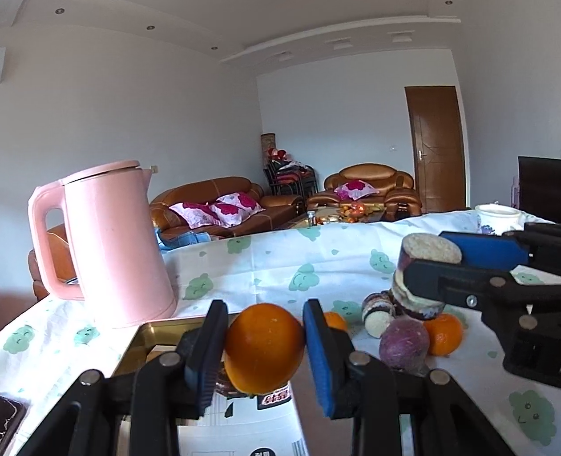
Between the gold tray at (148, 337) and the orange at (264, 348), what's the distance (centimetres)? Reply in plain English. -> Estimated: 22.7 cm.
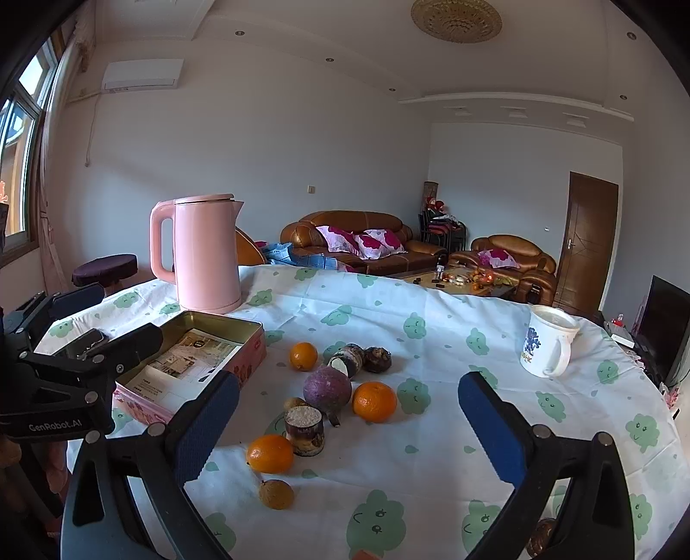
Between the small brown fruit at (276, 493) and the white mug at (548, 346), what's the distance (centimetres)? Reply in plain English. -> Estimated: 40.0 cm.
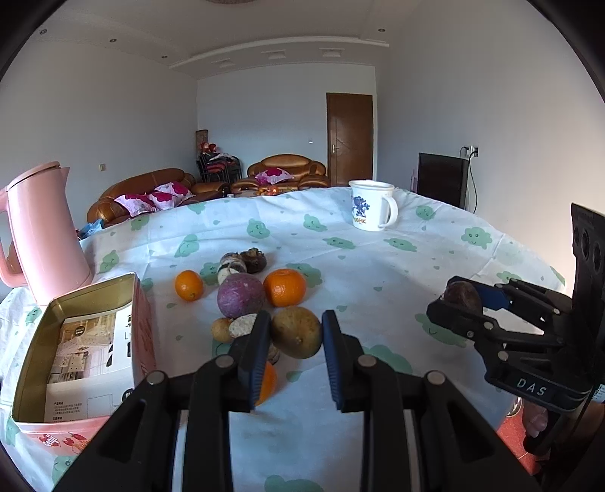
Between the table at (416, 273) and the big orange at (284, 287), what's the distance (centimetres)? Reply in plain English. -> Estimated: 20.0 cm.
